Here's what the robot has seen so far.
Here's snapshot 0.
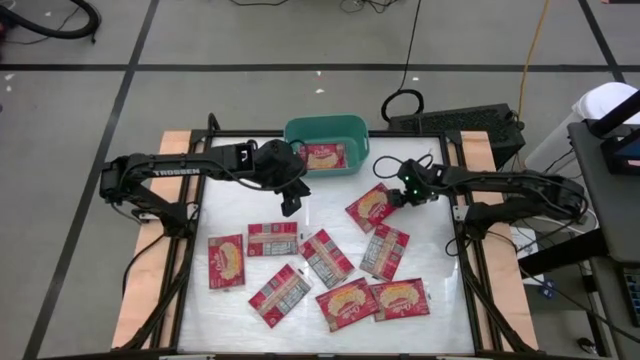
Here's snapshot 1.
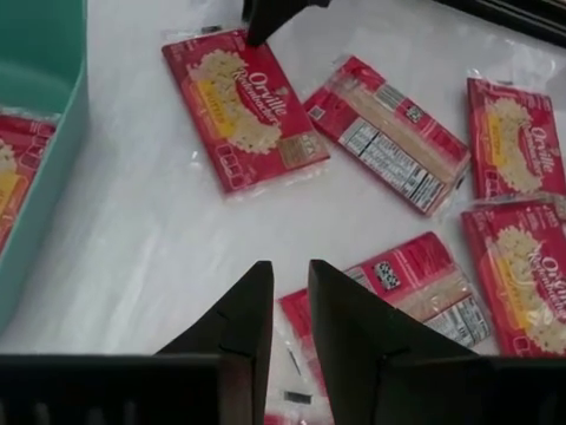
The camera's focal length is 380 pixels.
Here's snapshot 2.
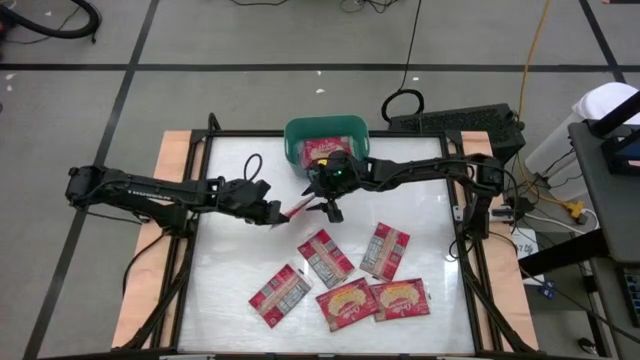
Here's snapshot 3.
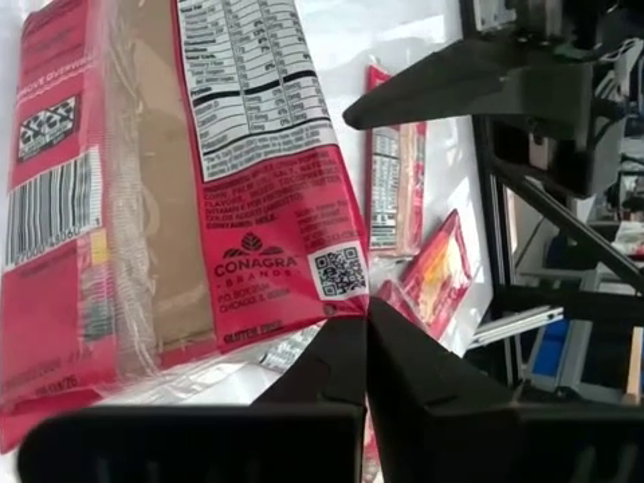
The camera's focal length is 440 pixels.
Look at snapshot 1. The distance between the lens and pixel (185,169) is 328 mm.
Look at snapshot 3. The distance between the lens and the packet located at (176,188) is 118 mm.
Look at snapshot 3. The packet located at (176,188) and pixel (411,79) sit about 86 mm from each other.
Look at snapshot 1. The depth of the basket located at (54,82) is 313 mm.
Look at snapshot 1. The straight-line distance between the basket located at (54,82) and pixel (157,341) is 234 mm.
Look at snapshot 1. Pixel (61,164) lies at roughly 263 mm from the camera.
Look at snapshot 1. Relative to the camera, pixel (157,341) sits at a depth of 272 mm.
